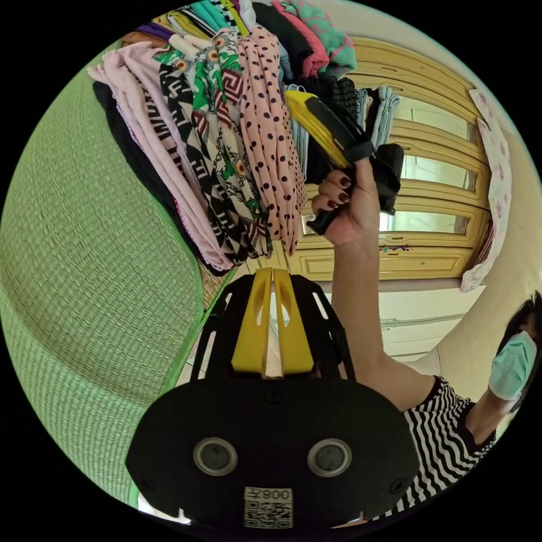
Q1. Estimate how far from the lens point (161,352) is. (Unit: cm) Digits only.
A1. 16.7

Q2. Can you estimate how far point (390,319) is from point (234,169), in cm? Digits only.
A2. 190.8

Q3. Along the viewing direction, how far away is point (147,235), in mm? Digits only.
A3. 147

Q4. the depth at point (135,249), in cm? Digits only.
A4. 13.6

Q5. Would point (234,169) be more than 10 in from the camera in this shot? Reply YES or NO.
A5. NO

